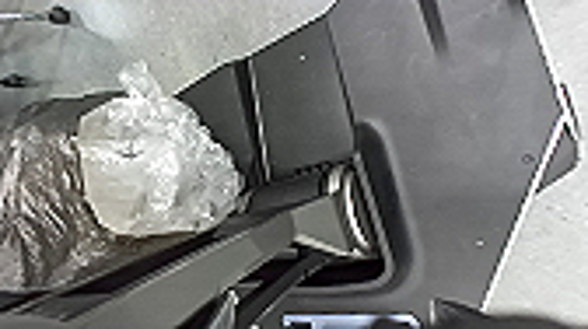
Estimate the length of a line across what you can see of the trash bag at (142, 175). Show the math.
True span ≈ 16.5 cm
Edge pixels: (98, 220), (199, 119)
Span in the image = √((199 − 98)² + (220 − 119)²) = 143 px
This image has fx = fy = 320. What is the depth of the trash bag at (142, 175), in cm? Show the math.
Depth = focal length × true span ÷ span in the image = 320 × 16.5 ÷ 143 = 36.9 cm
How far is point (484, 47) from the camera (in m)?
0.369
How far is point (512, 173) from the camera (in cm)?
36.0
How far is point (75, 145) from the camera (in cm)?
34.8
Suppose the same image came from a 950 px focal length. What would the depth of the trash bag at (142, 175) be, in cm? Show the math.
Depth = focal length × true span ÷ span in the image = 950 × 16.5 ÷ 143 = 109.6 cm
